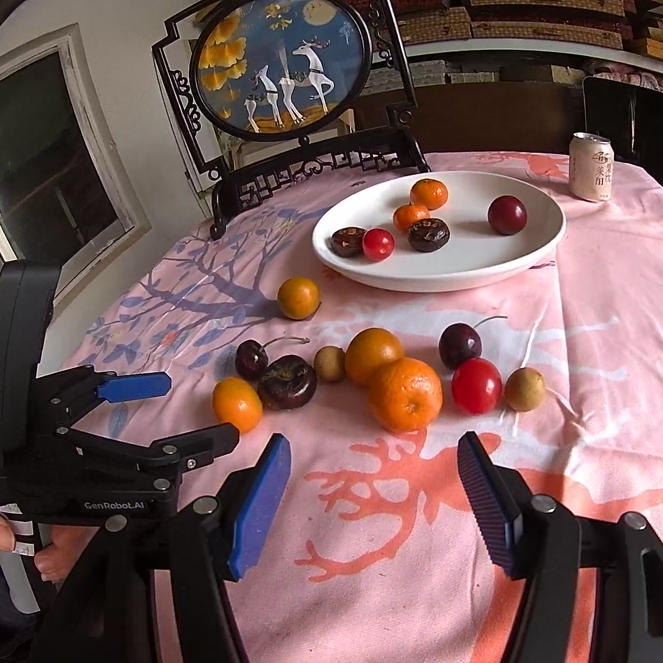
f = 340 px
The red cherry tomato at (476,385) would end up on which side, right or left, if the picture were turned through 180°?
A) right B) left
Answer:
B) left
If the red cherry tomato at (476,385) were pushed to the left in the image, would it end up nearer the photo's centre?
A) yes B) no
Answer:
A) yes
